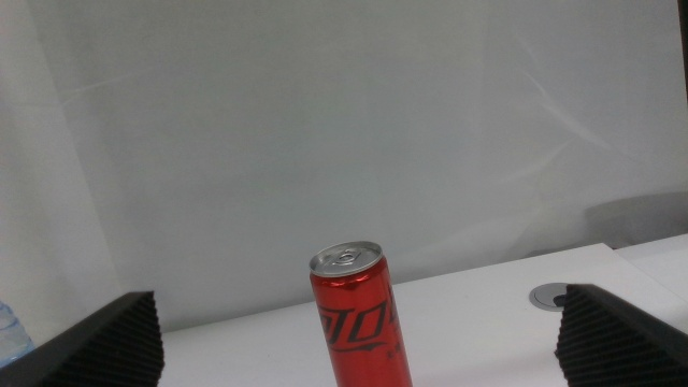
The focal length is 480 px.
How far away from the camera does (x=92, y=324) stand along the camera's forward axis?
98 mm

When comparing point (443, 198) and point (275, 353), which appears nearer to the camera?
point (275, 353)

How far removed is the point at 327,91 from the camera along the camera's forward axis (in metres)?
0.548

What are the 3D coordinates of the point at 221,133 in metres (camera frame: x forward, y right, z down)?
(0.554, -0.131, -0.071)

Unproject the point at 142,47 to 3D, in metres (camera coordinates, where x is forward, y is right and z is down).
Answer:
(0.523, -0.209, -0.159)

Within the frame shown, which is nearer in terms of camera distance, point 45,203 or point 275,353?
point 275,353

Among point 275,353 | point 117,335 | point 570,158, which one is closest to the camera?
point 117,335

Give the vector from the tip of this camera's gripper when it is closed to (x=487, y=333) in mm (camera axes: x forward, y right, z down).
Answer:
(344, 135, 99)

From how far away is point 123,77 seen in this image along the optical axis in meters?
0.530

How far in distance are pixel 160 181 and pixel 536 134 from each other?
452 millimetres

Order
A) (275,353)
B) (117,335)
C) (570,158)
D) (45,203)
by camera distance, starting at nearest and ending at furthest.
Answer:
(117,335) < (275,353) < (45,203) < (570,158)

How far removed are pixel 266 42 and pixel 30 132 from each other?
279mm

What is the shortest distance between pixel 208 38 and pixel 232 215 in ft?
0.664

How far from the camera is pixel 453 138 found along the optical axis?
22.79 inches

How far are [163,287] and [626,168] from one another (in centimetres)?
59.9

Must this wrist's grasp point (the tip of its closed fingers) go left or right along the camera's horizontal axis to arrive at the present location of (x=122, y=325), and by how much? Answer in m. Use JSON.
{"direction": "left", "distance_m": 0.052}

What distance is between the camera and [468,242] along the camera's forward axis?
621 millimetres

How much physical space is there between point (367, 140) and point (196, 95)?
0.199 m

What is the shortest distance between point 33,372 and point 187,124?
49.5cm

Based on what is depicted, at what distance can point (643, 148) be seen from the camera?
2.006 ft

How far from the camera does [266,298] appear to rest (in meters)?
0.619

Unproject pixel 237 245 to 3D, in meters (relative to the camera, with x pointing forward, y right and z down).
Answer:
(0.595, -0.123, 0.061)

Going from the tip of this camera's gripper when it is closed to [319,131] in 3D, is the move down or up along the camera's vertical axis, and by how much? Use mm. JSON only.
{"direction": "up", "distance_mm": 107}

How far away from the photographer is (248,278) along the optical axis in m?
0.609

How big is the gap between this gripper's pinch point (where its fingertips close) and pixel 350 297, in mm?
186

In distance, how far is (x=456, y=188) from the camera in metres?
0.599

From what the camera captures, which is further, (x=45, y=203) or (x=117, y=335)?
(x=45, y=203)
